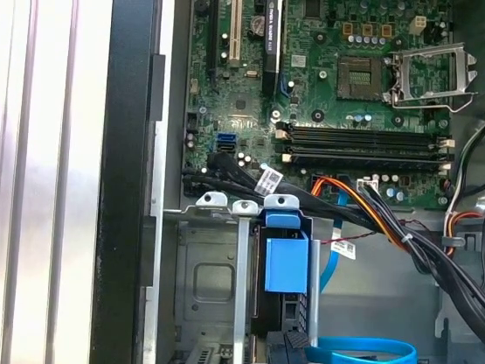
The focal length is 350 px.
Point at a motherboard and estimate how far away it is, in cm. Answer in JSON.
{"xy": [293, 78], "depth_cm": 32.2}
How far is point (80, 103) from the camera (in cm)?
33.4
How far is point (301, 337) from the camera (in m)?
0.16
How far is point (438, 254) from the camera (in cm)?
25.1
